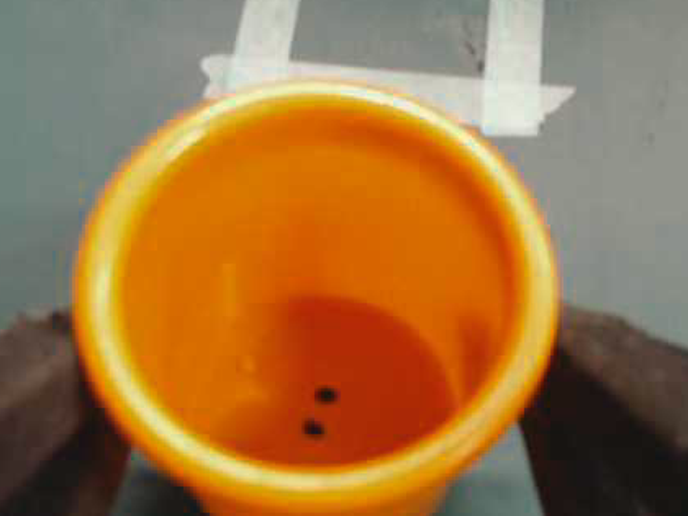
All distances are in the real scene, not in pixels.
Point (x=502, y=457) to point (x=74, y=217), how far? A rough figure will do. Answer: 9 cm
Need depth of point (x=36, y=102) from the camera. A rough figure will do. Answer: 21 cm
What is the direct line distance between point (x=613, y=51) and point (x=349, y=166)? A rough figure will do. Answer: 10 cm
